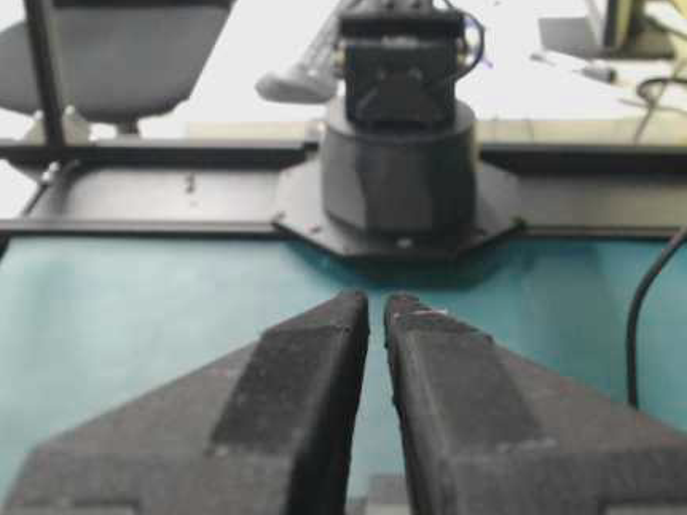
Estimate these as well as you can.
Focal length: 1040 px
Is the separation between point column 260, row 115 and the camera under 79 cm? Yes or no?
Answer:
no
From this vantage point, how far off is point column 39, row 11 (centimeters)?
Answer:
Roughly 91.2 cm from the viewpoint.
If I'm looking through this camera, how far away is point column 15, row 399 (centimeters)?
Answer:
Roughly 64.1 cm from the viewpoint.
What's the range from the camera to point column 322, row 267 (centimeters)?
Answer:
Roughly 78.9 cm.
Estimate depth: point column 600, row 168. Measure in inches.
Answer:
Roughly 36.8 in from the viewpoint.
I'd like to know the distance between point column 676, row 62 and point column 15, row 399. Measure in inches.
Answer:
Estimated: 36.6 in.
